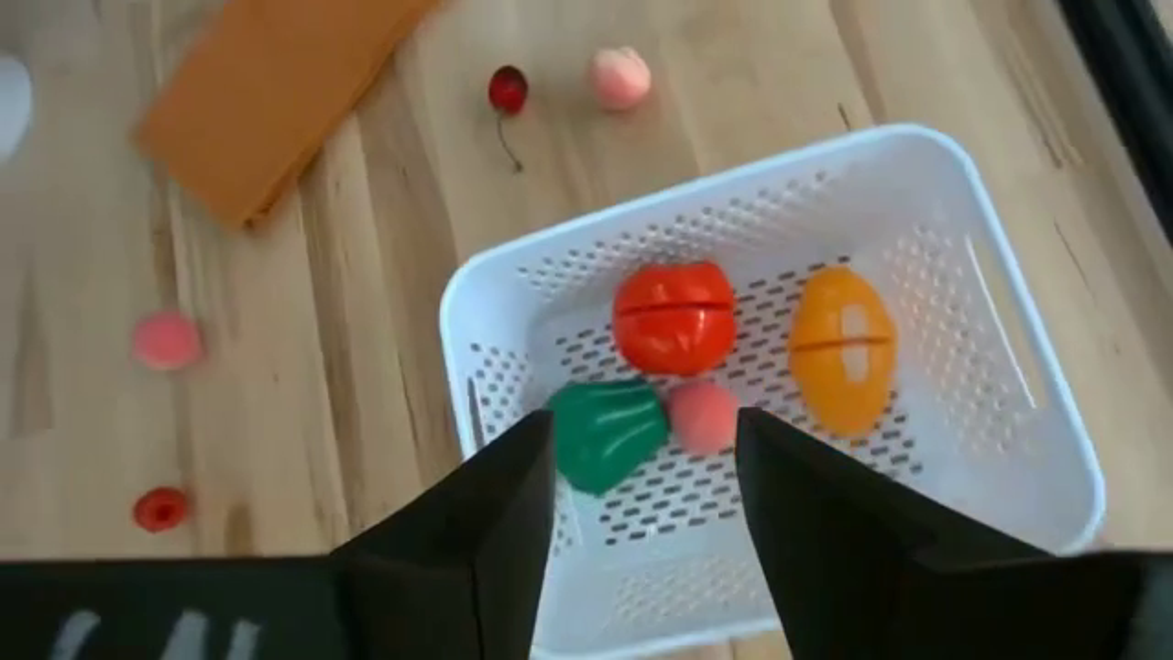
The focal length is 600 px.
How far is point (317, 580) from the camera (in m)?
0.035
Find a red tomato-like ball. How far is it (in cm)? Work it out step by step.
Location: (673, 321)
Edge pixels: (612, 324), (733, 316)
Size in the image = √((733 - 612)² + (324 - 316)²) = 121 px
True size ≈ 5.0 cm
Depth = focal length · true size / size in the image = 600 · 5.0 / 121 = 24.8 cm
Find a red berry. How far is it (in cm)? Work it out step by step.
Location: (506, 83)
Edge pixels: (507, 66), (507, 114)
Size in the image = 114 - 66 = 48 px
True size ≈ 2.4 cm
Depth = focal length · true size / size in the image = 600 · 2.4 / 48 = 30.0 cm
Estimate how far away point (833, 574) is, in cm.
7.1
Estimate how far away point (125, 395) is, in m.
0.349
